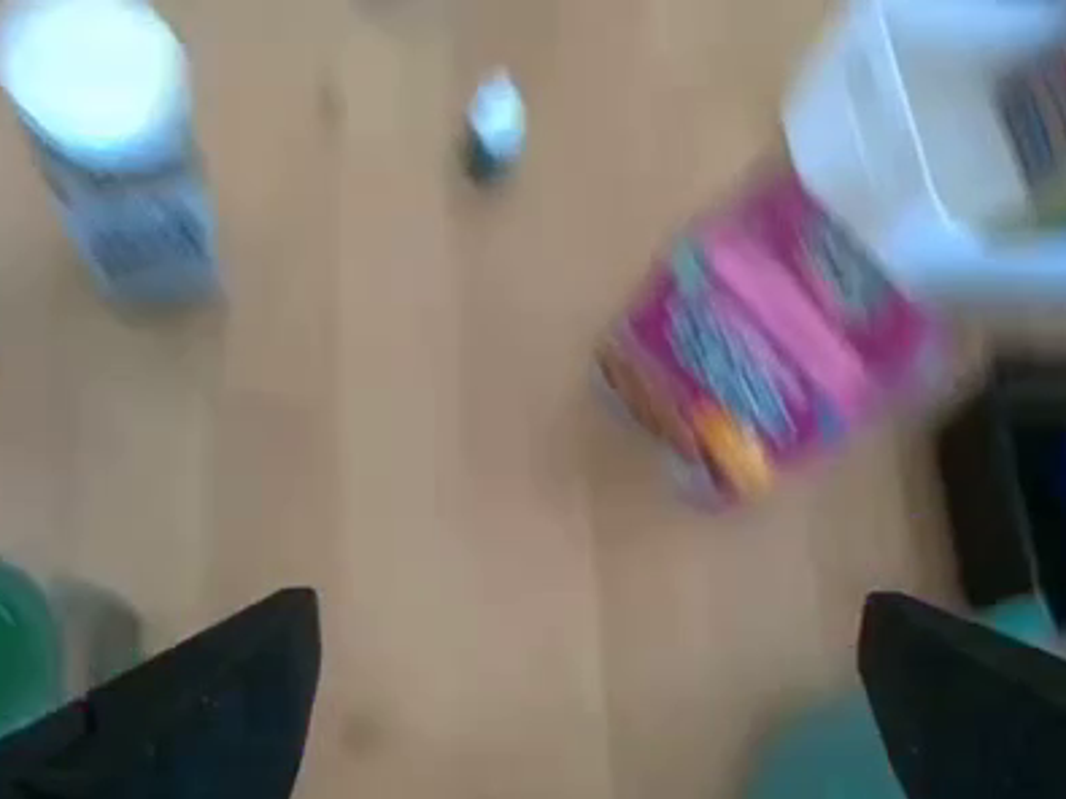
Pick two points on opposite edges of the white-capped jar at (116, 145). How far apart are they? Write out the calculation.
True size: about 4.4 cm
Edge pixels: (49, 178), (190, 110)
Apparent size = sqrt((190 - 49)^2 + (178 - 110)^2) = 157 px
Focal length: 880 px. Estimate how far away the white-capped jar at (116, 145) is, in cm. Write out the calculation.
Distance = focal length * true size / apparent size = 880 * 4.4 / 157 = 24.7 cm
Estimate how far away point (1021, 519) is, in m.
0.317
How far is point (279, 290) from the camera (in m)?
0.333
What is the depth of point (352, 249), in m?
0.343
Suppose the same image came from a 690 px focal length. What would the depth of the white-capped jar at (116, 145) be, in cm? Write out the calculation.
Distance = focal length * true size / apparent size = 690 * 4.4 / 157 = 19.3 cm
